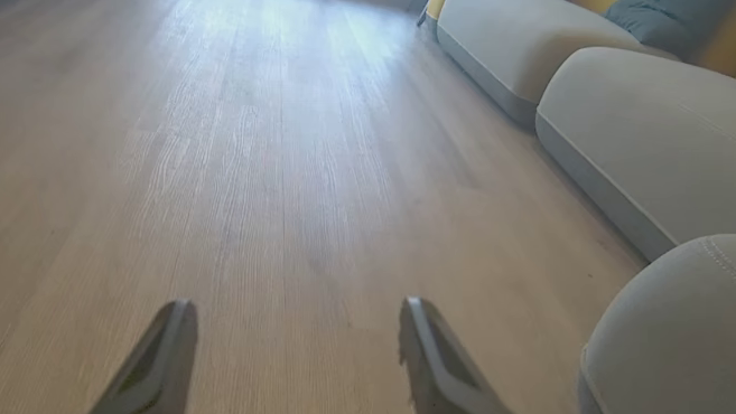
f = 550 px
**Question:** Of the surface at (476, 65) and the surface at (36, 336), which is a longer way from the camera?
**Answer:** the surface at (476, 65)

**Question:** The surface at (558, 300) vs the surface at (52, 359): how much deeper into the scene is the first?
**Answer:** 44.2 centimeters

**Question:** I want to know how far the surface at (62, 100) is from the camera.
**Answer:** 127.7 centimeters

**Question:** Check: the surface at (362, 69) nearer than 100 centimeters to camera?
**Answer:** no

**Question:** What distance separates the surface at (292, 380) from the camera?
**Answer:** 72.4 centimeters

